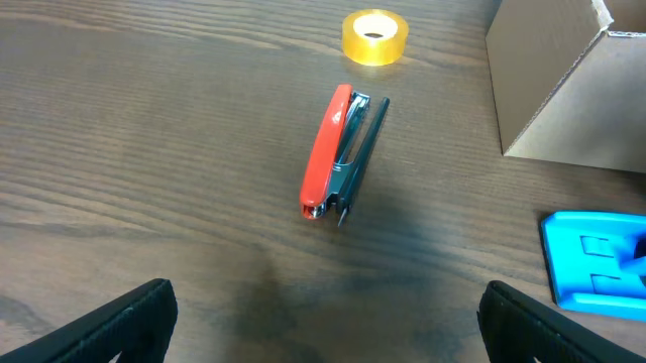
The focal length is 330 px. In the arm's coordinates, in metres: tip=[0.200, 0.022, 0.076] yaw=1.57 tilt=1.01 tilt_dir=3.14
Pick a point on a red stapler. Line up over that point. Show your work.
Red stapler: at (333, 177)
Spot straight below the gripper: (322, 335)
Error right in the picture: about 0.005 m
Error up in the picture: about 0.085 m
Picture right, in the arm's axes = (cos(yaw), sin(yaw)) = (cos(1.57), sin(1.57)) = (0.001, 1.000)
Picture up, in the arm's axes = (-sin(yaw), cos(yaw)) = (-1.000, 0.001)
Move = error right * picture right + error up * picture up = 0.005 * (0.001, 1.000) + 0.085 * (-1.000, 0.001) = (-0.085, 0.005) m
Goal = tip + move = (0.200, 0.022) + (-0.085, 0.005) = (0.115, 0.027) m
Distance to move = sqrt((-0.085)^2 + 0.005^2) = 0.085 m
Already lined up (within 0.02 m)? 0.085 >= 0.02, so no
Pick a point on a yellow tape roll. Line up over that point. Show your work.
Yellow tape roll: at (375, 28)
Spot straight below the gripper: (322, 335)
Error right in the picture: about 0.043 m
Error up in the picture: about 0.241 m
Picture right, in the arm's axes = (cos(yaw), sin(yaw)) = (cos(1.57), sin(1.57)) = (0.001, 1.000)
Picture up, in the arm's axes = (-sin(yaw), cos(yaw)) = (-1.000, 0.001)
Move = error right * picture right + error up * picture up = 0.043 * (0.001, 1.000) + 0.241 * (-1.000, 0.001) = (-0.241, 0.043) m
Goal = tip + move = (0.200, 0.022) + (-0.241, 0.043) = (-0.041, 0.065) m
Distance to move = sqrt((-0.241)^2 + 0.043^2) = 0.245 m
Already lined up (within 0.02 m)? 0.245 >= 0.02, so no
